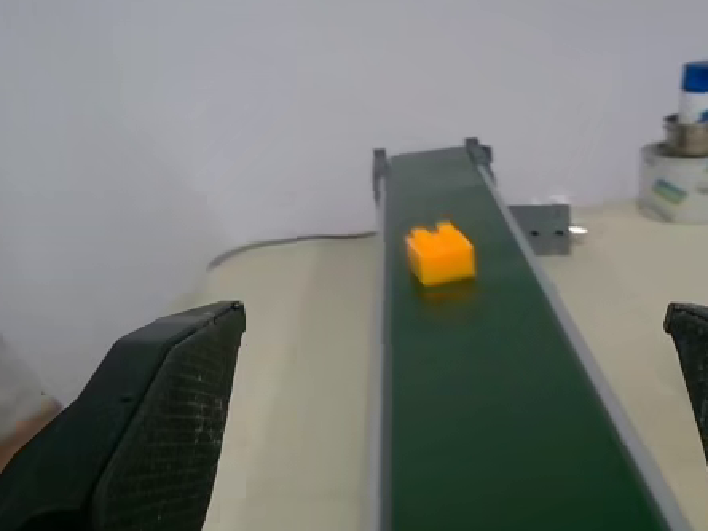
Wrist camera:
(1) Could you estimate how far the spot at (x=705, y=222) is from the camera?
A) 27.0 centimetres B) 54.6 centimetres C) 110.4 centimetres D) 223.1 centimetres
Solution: B
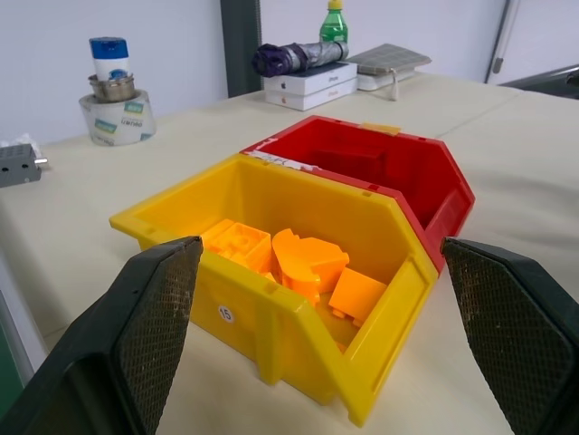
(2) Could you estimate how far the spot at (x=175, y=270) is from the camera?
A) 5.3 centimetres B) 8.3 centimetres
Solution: B
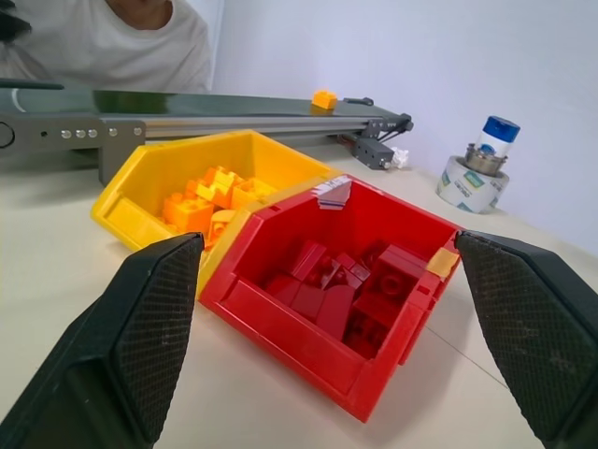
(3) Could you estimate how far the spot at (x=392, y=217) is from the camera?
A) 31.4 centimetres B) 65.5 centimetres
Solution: A
